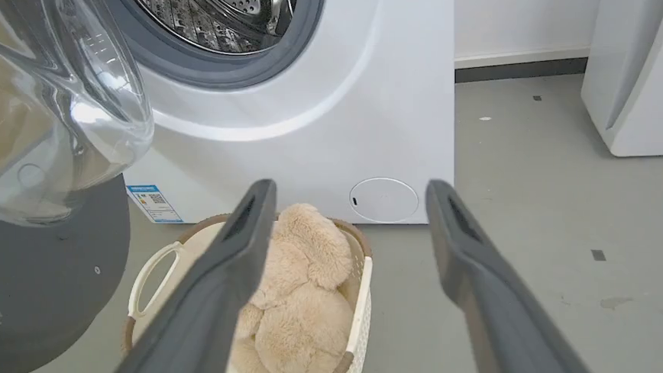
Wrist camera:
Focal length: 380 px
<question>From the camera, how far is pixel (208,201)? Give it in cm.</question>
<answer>71.2 centimetres</answer>
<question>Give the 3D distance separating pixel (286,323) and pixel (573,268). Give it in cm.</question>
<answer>44.2 centimetres</answer>
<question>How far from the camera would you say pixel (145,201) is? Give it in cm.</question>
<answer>75.3 centimetres</answer>
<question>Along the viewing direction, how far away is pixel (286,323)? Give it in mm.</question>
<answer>481 millimetres</answer>
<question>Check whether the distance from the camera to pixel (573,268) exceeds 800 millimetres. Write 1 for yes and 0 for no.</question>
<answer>0</answer>
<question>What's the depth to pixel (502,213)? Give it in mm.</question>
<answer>671 millimetres</answer>
